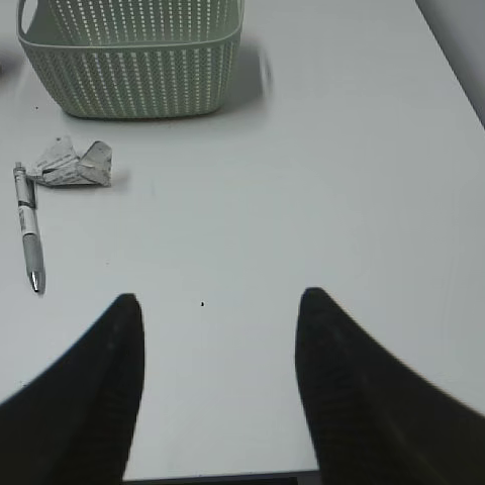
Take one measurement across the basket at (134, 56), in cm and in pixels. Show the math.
Real size ≈ 18.4 cm
Edge pixels: (29, 60), (233, 60)
Apparent size = 233 - 29 = 204 px
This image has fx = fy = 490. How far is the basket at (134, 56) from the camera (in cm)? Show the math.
Depth = focal length × real size / apparent size = 490 × 18.4 / 204 = 44.2 cm
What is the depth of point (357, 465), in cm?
7.9
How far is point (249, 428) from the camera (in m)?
0.316
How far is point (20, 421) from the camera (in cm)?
6.9
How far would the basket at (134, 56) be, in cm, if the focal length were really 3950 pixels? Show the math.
Depth = focal length × real size / apparent size = 3950 × 18.4 / 204 = 356.3 cm
